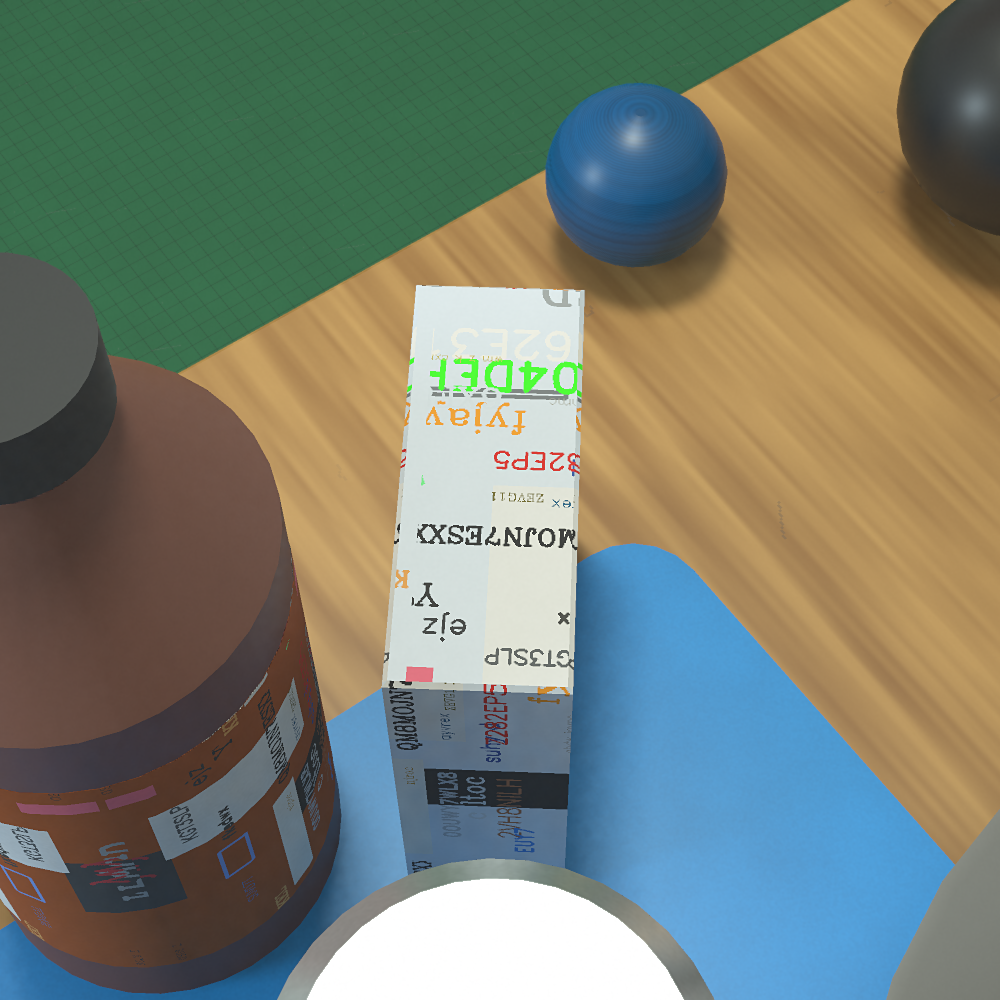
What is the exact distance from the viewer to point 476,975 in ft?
0.711

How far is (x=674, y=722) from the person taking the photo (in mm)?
380

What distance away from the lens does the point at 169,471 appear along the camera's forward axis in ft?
0.860

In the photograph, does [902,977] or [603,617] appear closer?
[902,977]

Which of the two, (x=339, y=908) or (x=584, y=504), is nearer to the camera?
(x=339, y=908)

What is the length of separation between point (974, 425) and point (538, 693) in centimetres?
16.2

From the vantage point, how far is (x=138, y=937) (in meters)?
0.327

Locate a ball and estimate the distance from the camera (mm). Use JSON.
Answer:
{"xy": [636, 175], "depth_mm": 408}

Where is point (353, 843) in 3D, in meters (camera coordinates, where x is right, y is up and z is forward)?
(-0.028, -0.065, 0.367)

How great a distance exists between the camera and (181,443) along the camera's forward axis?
0.267 metres

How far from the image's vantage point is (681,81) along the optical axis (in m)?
1.604

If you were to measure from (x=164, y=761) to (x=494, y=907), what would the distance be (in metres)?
0.073

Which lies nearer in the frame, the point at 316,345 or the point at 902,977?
the point at 902,977

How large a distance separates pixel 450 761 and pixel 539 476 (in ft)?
0.159

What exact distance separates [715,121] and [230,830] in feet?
0.756

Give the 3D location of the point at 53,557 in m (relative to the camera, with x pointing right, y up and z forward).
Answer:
(-0.058, -0.007, 0.251)

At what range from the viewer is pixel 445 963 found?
0.714ft

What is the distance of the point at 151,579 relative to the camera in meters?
0.259
